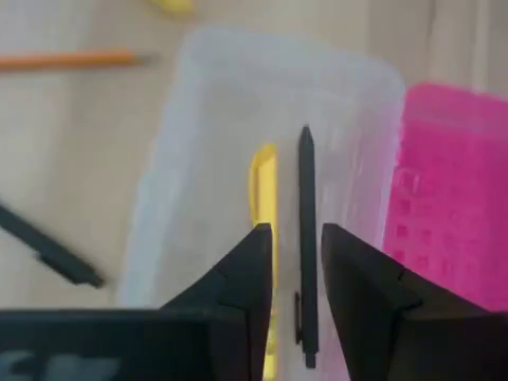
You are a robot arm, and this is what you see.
Which appears later when sweeping across the photo from right to left, the black pen seen at x=56, y=257 or the yellow highlighter seen at x=264, y=164? Return JSON.
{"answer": "the black pen"}
If the photo were flipped upside down, which of the yellow highlighter seen at x=264, y=164 or the black pen seen at x=56, y=257 would end up nearer the top edge? Return JSON.
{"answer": "the black pen"}
Turning the photo upside down by spinning it 180 degrees, on which side would the black pen seen at x=56, y=257 appear, right or left? Return JSON.
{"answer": "right"}
